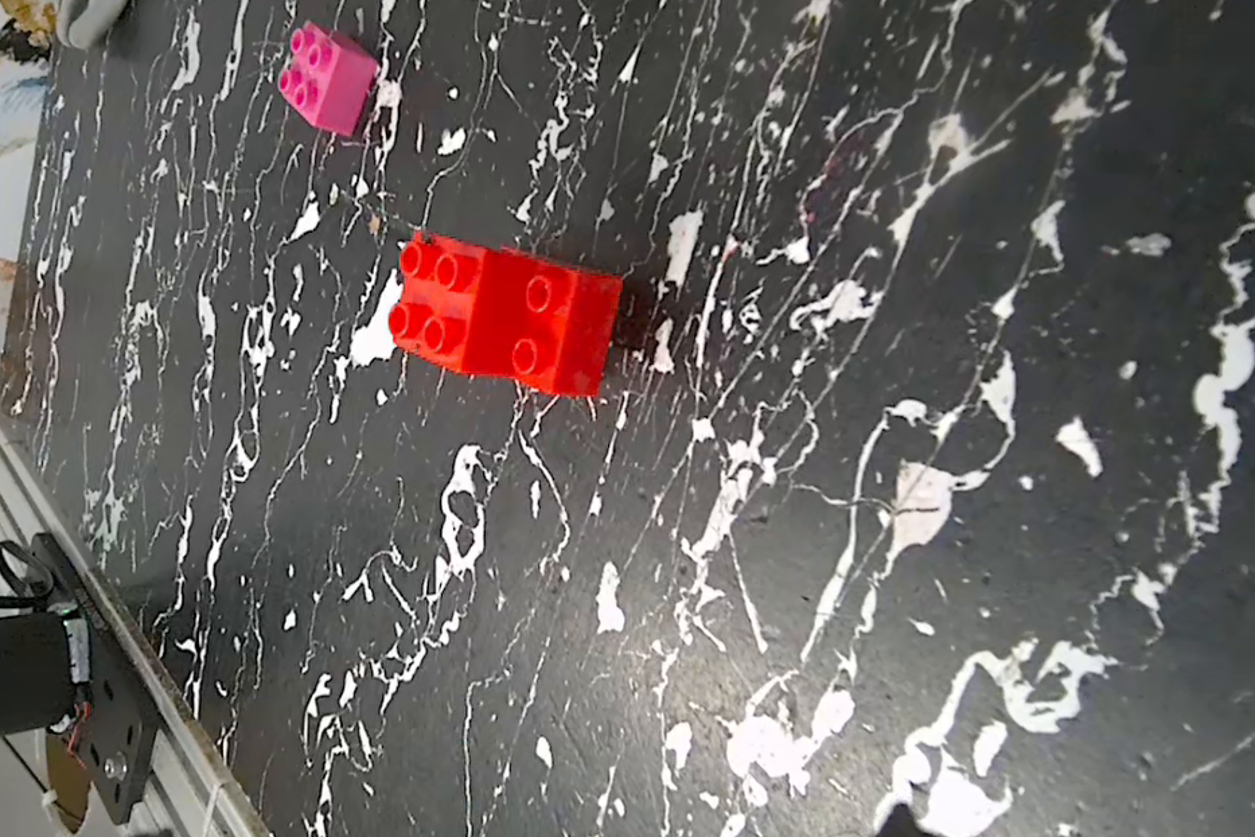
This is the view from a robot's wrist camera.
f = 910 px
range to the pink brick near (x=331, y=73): 37 centimeters
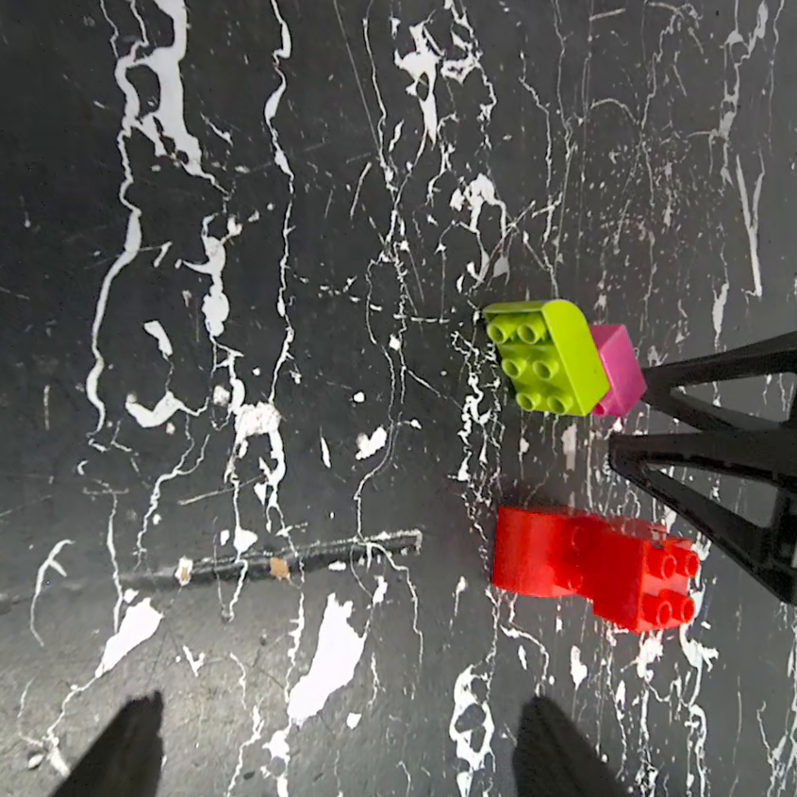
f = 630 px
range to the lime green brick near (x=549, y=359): 25 centimeters
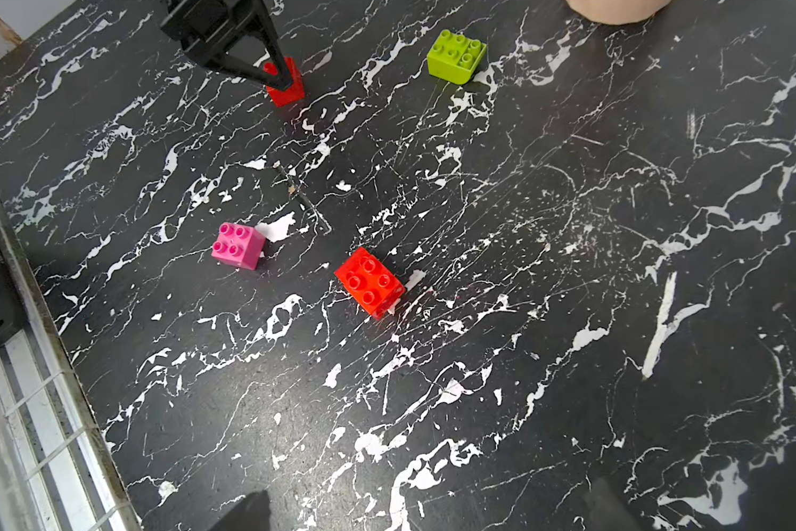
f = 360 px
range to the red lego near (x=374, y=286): 26 centimeters
